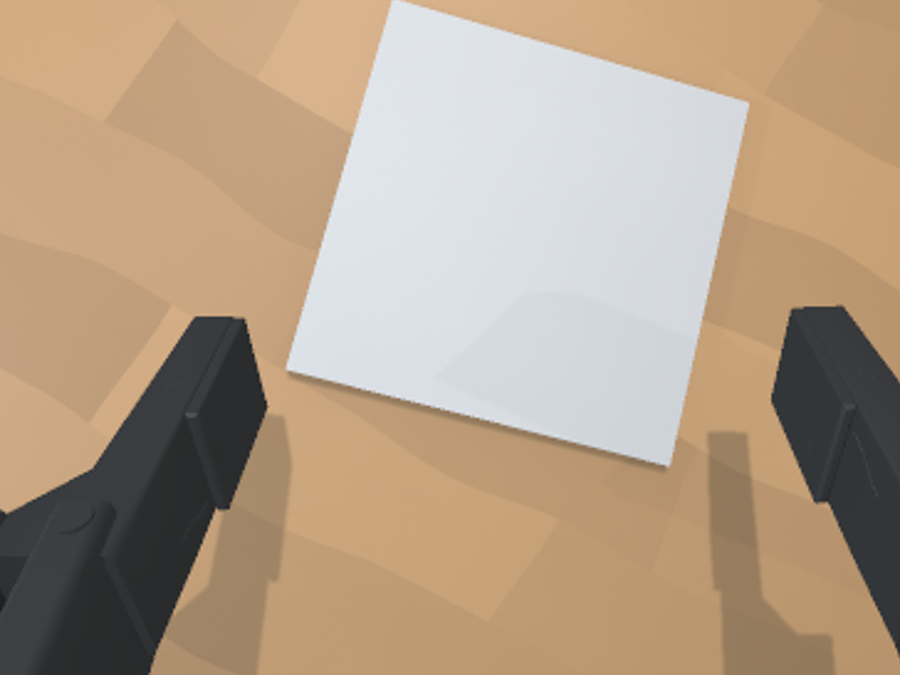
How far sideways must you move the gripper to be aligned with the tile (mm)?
right: 2 mm
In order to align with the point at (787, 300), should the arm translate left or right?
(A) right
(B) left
A
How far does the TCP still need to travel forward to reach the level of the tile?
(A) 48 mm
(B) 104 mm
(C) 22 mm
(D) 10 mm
A
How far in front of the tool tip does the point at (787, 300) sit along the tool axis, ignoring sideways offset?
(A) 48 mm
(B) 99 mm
A
